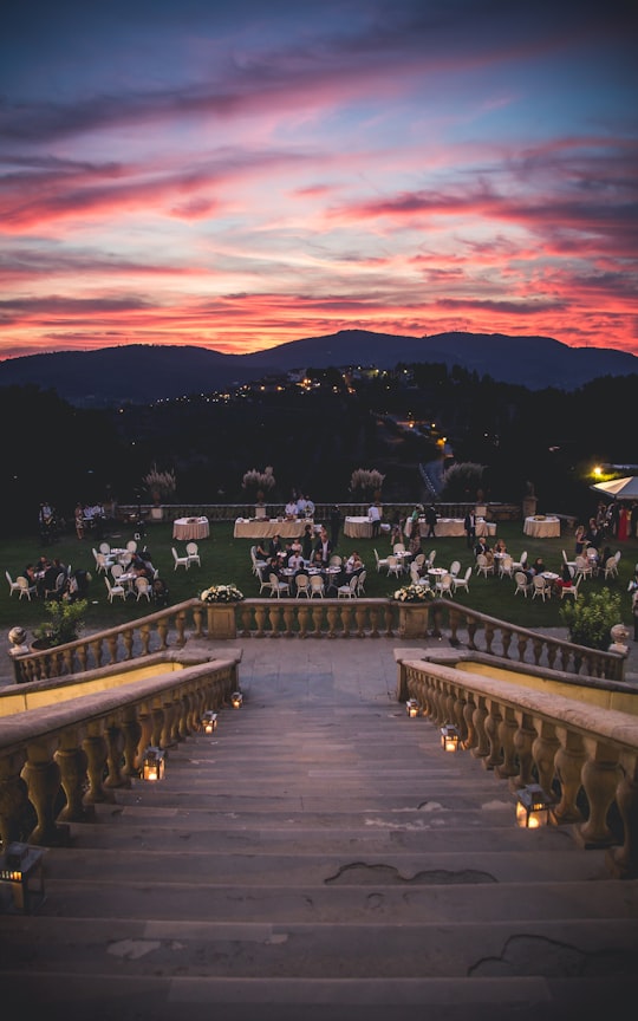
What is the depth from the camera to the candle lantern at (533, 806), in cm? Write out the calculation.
Opposite edges: (533, 783), (533, 829)
Physical size parallel to the image plane ≈ 24.0 cm
Size in the image = 829 - 783 = 46 px
Focal length ≈ 640 px
Distance from the camera = focal length · physical size / size in the image = 640 · 24.0 / 46 = 333.9 cm
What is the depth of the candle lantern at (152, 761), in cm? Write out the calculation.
Opposite edges: (154, 746), (152, 781)
Physical size parallel to the image plane ≈ 25.2 cm
Size in the image = √((154 - 152)² + (781 - 746)²) = 35 px
Distance from the camera = focal length · physical size / size in the image = 640 · 25.2 / 35 = 460.8 cm
